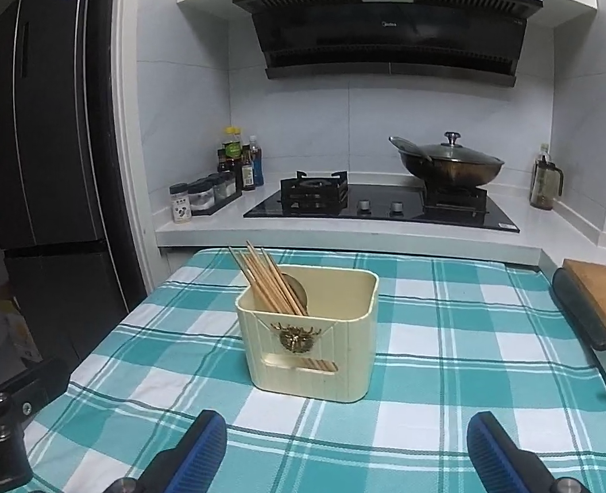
**Question:** Need to know the nearer one: the spot at pixel (138,86) or the spot at pixel (285,206). Tell me briefly.
**Answer:** The nearer one is the spot at pixel (138,86).

**Question:** farther from camera: the spot at pixel (563,198) than the spot at pixel (217,65)? Reply YES or NO.
**Answer:** NO

**Question:** For this image, is the camera closer to the spot at pixel (573,446) or not, when compared with the spot at pixel (472,290)? Reply YES or NO.
**Answer:** YES

**Question:** How much distance separates the camera from the spot at pixel (285,473)? Tell me briefly.
**Answer:** Approximately 313 millimeters.

**Question:** The spot at pixel (285,206) is how far from the spot at pixel (285,473)? Tell me briefly.
**Answer:** They're about 814 millimeters apart.

